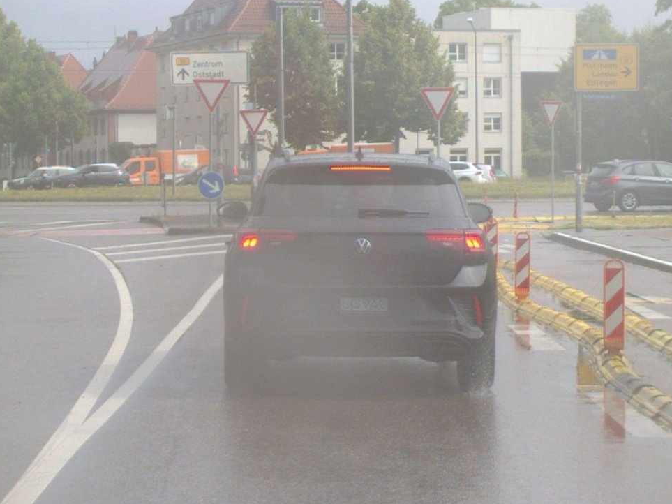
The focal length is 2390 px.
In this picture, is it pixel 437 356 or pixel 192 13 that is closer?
pixel 437 356

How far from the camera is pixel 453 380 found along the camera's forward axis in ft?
47.9

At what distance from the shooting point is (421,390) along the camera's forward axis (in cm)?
1474

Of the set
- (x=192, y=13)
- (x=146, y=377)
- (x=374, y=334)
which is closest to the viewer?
(x=374, y=334)

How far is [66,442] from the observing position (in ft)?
43.5

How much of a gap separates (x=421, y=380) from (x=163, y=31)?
41535mm

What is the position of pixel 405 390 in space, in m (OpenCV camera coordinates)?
(0.43, 0.85, 14.82)

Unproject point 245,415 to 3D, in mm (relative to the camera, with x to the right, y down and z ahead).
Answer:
(-552, 992, 14626)

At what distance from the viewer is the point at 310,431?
14565mm

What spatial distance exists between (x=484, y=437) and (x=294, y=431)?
46.0 inches

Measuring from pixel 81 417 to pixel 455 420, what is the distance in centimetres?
227

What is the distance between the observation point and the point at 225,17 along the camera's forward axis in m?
55.9

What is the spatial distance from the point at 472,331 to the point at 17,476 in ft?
12.7

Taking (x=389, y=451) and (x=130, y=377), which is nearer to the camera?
(x=389, y=451)

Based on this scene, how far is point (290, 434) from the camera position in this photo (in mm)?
14733

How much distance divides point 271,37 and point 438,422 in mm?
42090

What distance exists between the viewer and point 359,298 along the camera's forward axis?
14.7 metres

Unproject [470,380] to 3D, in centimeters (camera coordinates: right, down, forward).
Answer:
(83, 79, 1477)

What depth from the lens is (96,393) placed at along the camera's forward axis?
1555cm

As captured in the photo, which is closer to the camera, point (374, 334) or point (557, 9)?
point (374, 334)

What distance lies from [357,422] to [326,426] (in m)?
0.20

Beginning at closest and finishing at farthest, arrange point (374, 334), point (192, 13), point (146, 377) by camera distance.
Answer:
point (374, 334), point (146, 377), point (192, 13)

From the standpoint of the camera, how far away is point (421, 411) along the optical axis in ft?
48.2
